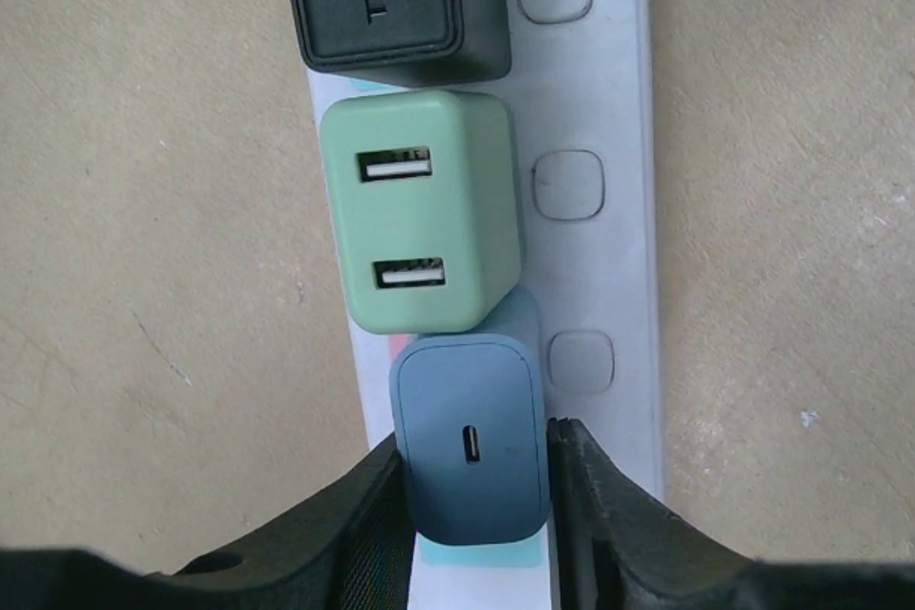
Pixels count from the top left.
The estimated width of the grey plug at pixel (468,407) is 2.9 cm.
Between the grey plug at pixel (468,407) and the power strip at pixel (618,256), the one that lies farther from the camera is the power strip.
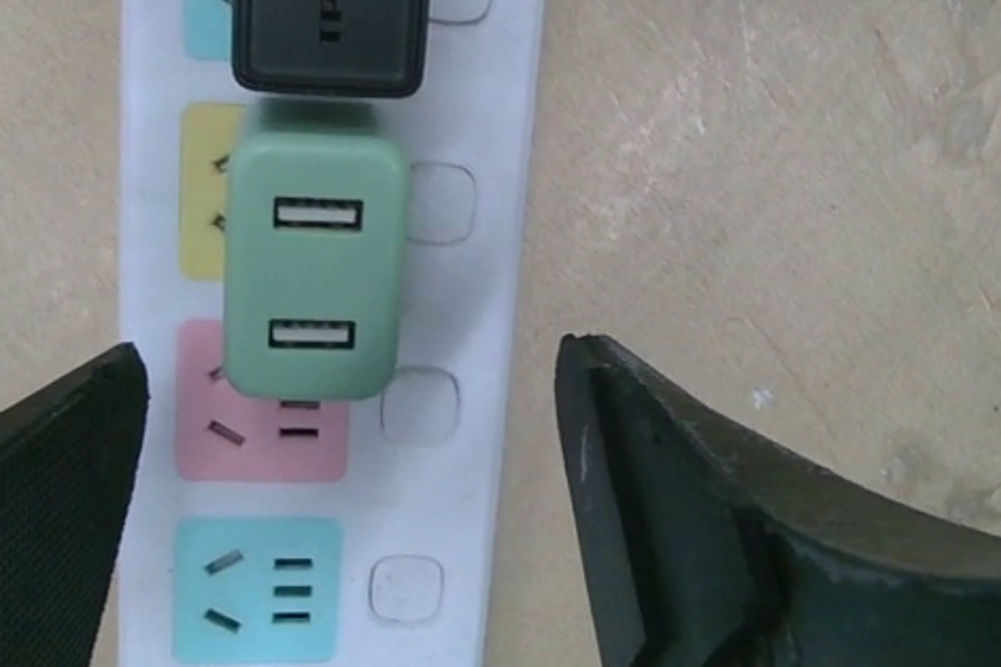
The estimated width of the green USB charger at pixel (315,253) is 2.5 cm.
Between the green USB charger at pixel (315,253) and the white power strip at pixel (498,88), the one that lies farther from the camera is the white power strip.
